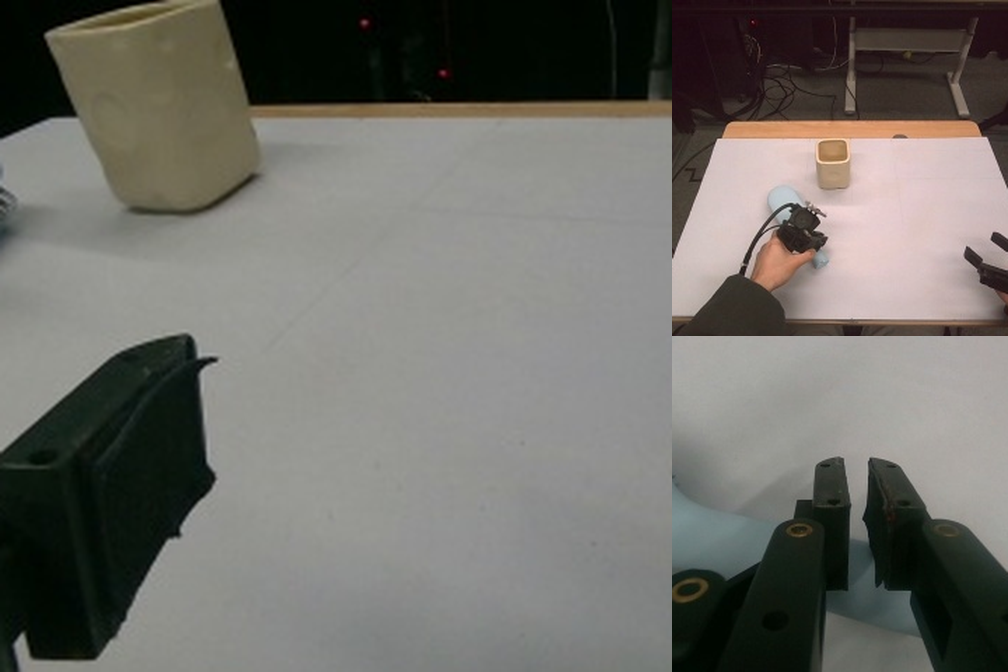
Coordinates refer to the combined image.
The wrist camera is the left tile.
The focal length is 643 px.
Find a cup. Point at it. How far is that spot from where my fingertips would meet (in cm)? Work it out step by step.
Where the fingertips would meet: pixel (444, 391), depth ~ 11.2 cm
Cup: pixel (163, 101), depth ~ 35.1 cm
Ahead = object depth - fingertip depth = 35.1 - 11.2 = 23.9 cm
Right of the fingertips ~ -13.5 cm
Down from the fingertips ~ -14.5 cm
Total distance = sqrt(ahead**2 + right**2 + down**2) = sqrt(23.9**2 + (-13.5)**2 + (-14.5)**2) = 31.0 cm
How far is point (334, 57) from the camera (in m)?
1.704
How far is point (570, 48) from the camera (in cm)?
157.5
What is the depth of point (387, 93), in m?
1.885
